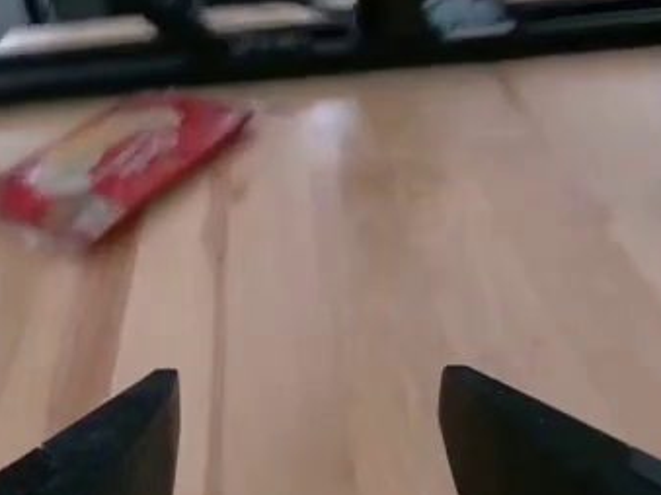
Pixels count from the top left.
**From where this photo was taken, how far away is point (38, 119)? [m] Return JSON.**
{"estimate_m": 0.44}

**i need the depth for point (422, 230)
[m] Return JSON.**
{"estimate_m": 0.32}

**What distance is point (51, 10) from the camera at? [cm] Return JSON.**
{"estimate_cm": 223}

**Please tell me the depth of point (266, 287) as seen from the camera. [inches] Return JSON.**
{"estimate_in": 11}

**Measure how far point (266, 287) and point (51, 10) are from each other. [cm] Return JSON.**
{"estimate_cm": 235}

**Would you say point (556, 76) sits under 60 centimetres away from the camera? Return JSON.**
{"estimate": true}

